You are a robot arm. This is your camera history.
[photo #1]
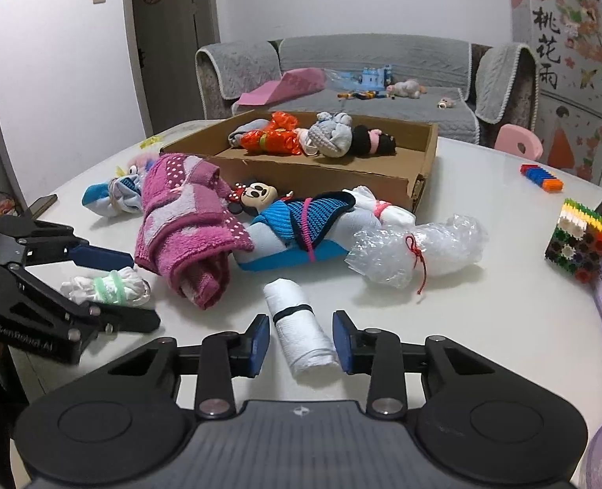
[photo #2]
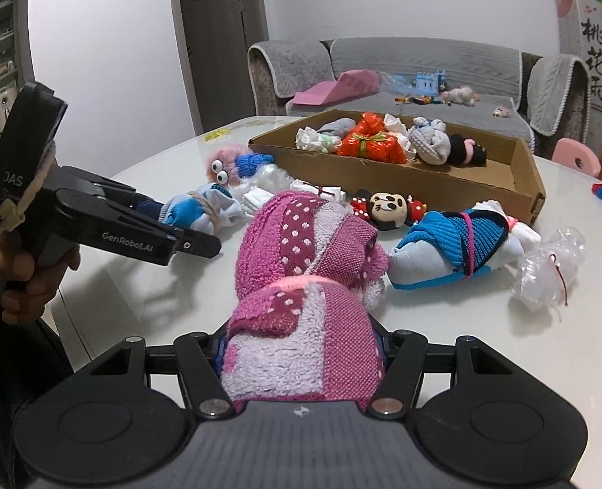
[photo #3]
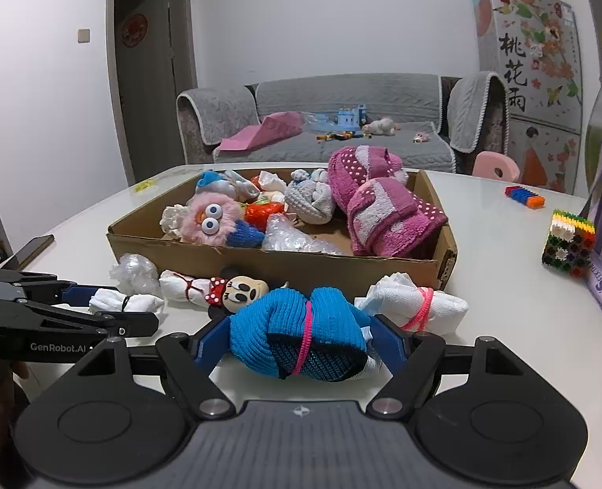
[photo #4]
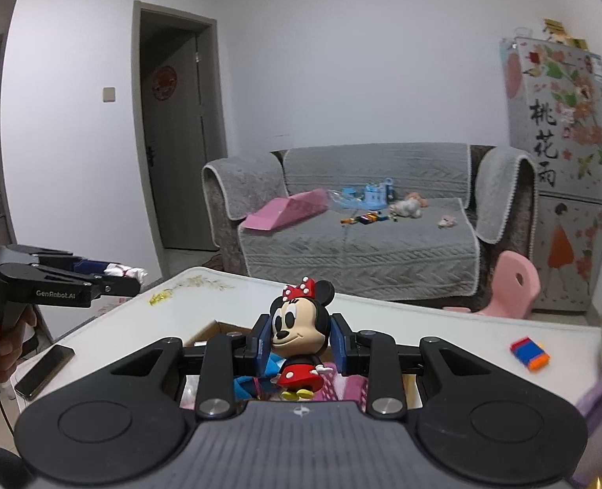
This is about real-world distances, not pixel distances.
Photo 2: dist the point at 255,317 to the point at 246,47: 2.360 m
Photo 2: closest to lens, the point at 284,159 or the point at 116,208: the point at 116,208
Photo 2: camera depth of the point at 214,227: 0.241 m
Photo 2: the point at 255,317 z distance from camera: 0.093 m
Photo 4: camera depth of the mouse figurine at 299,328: 0.125 m
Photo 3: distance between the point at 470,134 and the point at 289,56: 1.318 m
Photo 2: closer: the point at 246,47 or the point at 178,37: the point at 178,37
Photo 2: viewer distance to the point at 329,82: 1.454 m
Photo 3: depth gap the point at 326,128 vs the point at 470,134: 0.539 m
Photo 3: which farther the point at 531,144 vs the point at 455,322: the point at 531,144
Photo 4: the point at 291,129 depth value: 1.916 m
